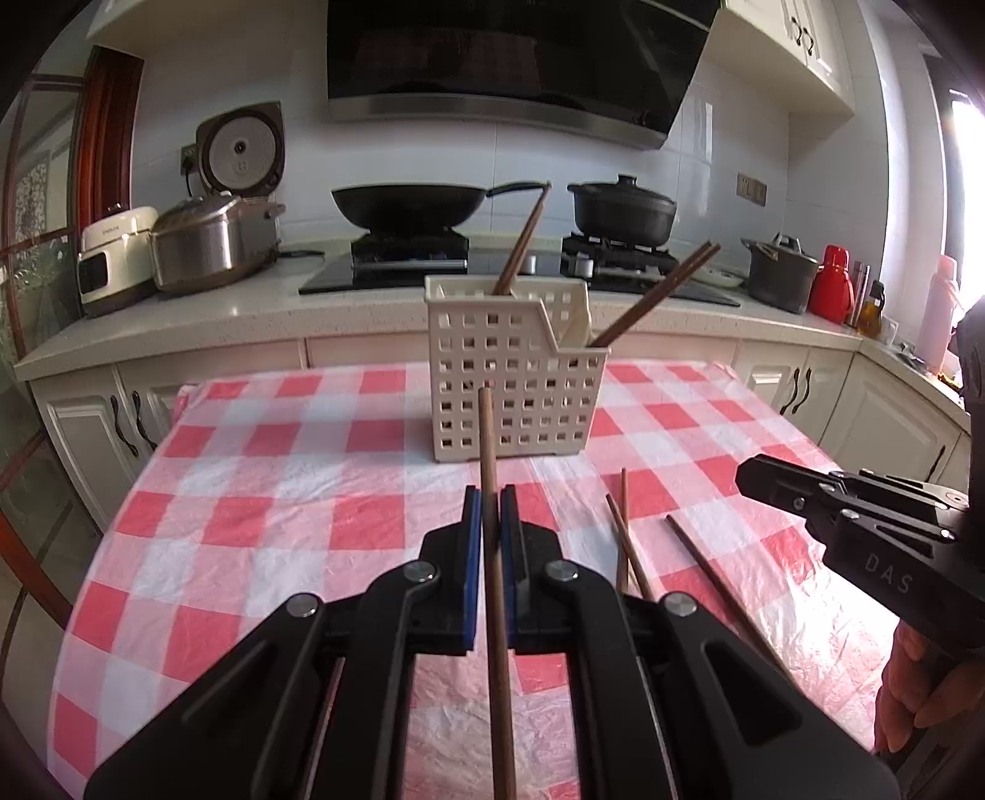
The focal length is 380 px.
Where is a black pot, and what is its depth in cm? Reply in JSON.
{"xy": [623, 212], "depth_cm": 65.2}
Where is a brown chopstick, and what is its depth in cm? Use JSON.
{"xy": [706, 251], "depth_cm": 22.1}
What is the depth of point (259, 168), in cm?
68.1
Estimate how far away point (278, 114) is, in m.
0.593
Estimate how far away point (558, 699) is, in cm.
15.7
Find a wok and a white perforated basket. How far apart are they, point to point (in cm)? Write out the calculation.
Wok: at (405, 209), depth: about 57.8 cm
White perforated basket: at (521, 343), depth: about 28.3 cm
Gap across the image: about 33.3 cm
Depth gap = 57.8 - 28.3 = 29.5 cm
Total distance = sqrt(gap across the image^2 + depth gap^2) = sqrt(33.3^2 + 29.5^2) = 44.5 cm
